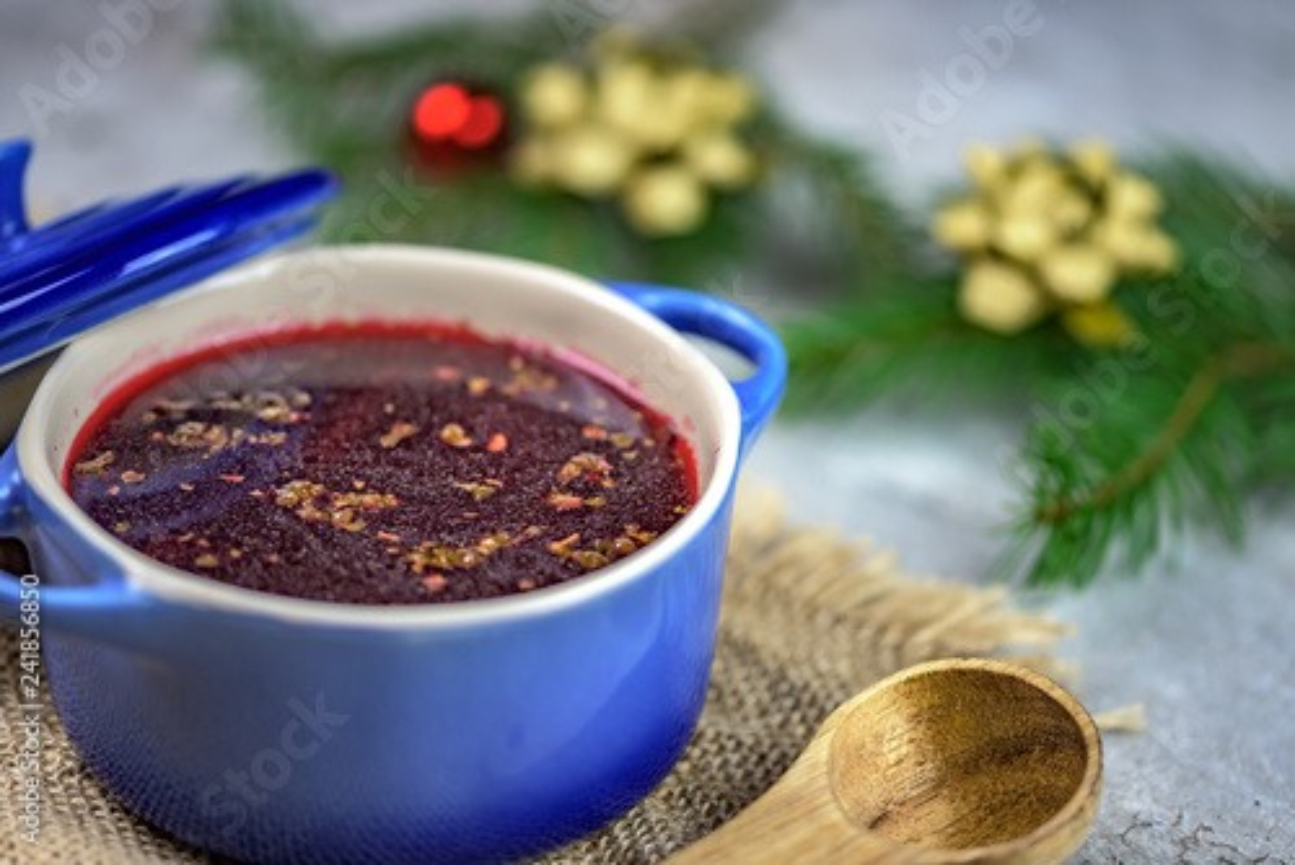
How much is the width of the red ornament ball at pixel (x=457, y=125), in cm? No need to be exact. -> 2 centimeters
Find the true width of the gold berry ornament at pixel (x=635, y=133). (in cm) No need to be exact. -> 5 centimeters
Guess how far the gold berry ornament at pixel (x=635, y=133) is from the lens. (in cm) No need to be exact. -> 50 centimeters
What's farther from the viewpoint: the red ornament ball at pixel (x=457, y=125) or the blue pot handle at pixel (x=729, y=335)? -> the red ornament ball
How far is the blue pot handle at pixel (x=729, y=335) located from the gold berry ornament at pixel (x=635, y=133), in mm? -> 114 millimeters
